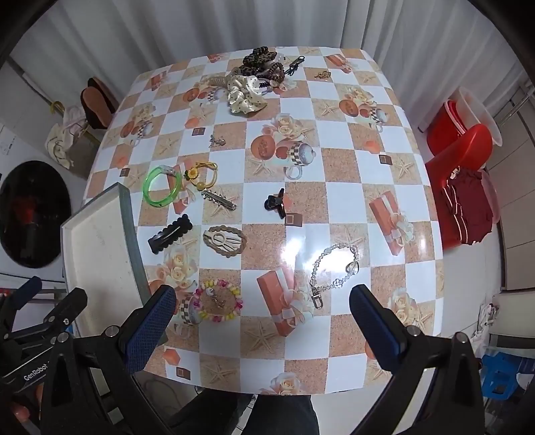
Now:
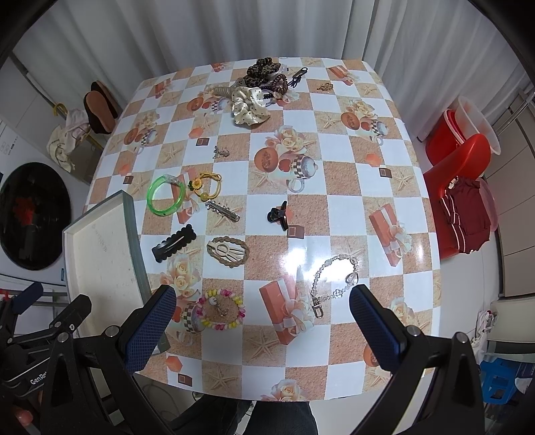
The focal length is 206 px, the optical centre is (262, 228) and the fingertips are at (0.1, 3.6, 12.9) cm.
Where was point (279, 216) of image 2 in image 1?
[277, 204]
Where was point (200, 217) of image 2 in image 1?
[197, 207]
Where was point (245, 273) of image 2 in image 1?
[242, 263]
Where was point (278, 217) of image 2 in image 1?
[275, 205]
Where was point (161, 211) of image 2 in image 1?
[157, 202]
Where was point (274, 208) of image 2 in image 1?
[270, 196]
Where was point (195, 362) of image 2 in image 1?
[193, 355]
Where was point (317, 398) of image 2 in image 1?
[318, 392]
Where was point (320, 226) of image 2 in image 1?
[319, 213]
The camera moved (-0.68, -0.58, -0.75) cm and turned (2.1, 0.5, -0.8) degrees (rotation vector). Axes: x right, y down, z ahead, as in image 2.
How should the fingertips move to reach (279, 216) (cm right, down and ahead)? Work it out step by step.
Same point in image 1: (277, 204)
Lens distortion: small
Without the rotation = (277, 204) rotated by (-2.1, -0.5, 0.8) degrees = (275, 212)
Parallax in x = 275 - 279 = -4 px, too small to triangulate
Depth ≈ 29.8 cm
Right of the camera = (x - centre x) * depth / focal length = (279 - 262) * 29.8 / 206 = 2.5 cm
Down from the camera = (y - centre y) * depth / focal length = (216 - 228) * 29.8 / 206 = -1.7 cm
Offset = (right, down, depth) - fingertips = (2.5, -1.7, 29.8) - (0.1, 3.6, 12.9) = (2.4, -5.3, 16.9) cm
Would closing now pinch that exact spot? no
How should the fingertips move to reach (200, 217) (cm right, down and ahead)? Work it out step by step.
Same point in image 1: (197, 207)
Lens distortion: small
Without the rotation = (197, 207) rotated by (-2.1, -0.5, 0.8) degrees = (195, 214)
Parallax in x = 195 - 200 = -5 px, too small to triangulate
Depth ≈ 32.3 cm
Right of the camera ≈ -9.9 cm
Down from the camera ≈ -1.8 cm
Offset = (right, down, depth) - fingertips = (-9.9, -1.8, 32.3) - (0.1, 3.6, 12.9) = (-10.0, -5.4, 19.4) cm
Would closing now pinch that exact spot? no
